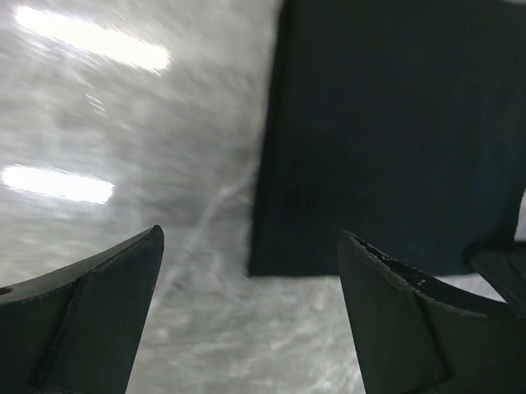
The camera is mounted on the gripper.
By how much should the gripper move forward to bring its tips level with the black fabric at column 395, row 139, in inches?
Roughly 4.5 inches ahead of the tips.
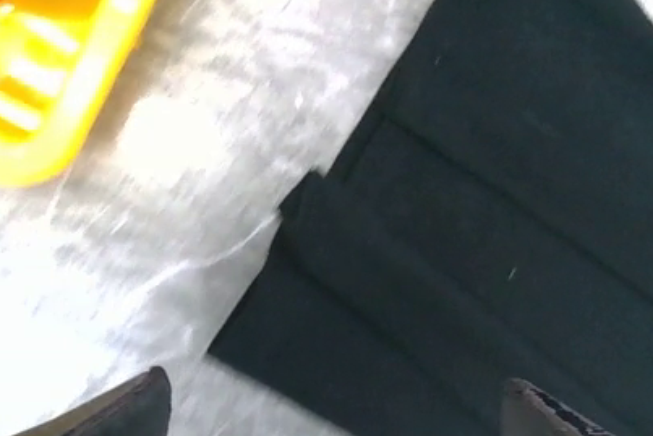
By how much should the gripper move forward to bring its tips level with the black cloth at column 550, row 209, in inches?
Roughly 6.1 inches ahead of the tips.
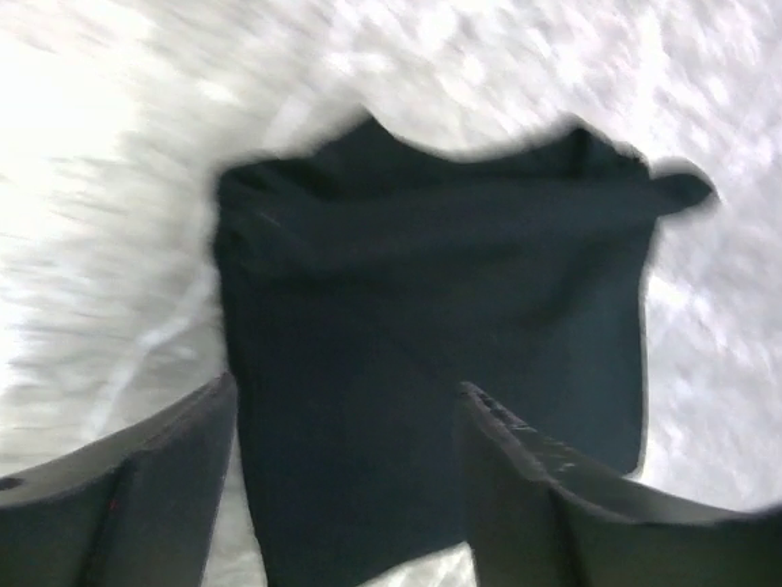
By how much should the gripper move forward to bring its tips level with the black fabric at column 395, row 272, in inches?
Roughly 4.0 inches ahead of the tips.
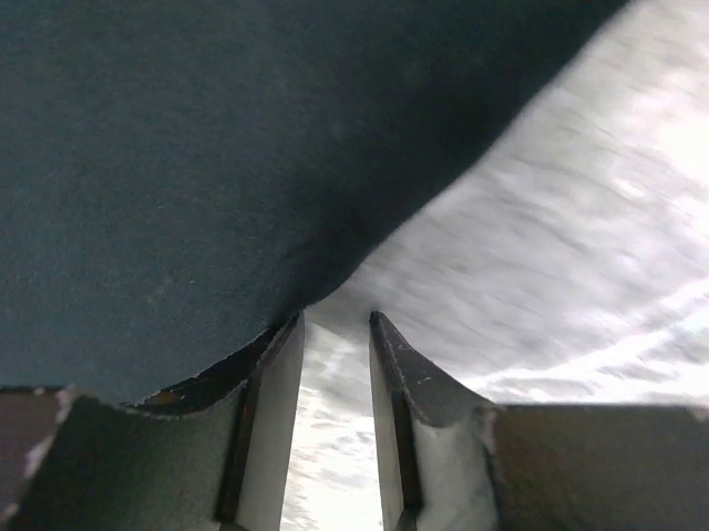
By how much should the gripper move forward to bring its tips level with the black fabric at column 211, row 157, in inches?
Roughly 0.8 inches ahead of the tips.
